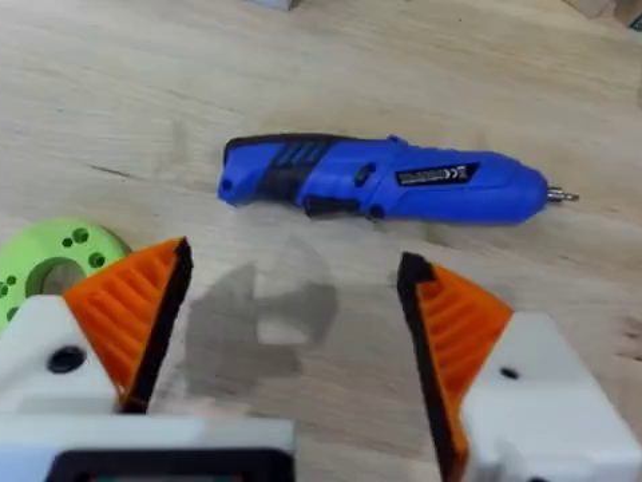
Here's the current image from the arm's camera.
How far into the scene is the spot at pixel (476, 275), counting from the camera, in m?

It's about 0.333 metres away.

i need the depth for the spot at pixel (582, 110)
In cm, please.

Looks like 36.0 centimetres.

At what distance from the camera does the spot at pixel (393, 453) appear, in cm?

Its depth is about 30.9 centimetres.

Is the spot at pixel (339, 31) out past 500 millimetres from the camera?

no

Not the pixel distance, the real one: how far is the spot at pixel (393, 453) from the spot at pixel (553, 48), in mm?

About 304 millimetres, straight-line.

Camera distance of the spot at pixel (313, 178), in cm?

Close to 29.6 centimetres.

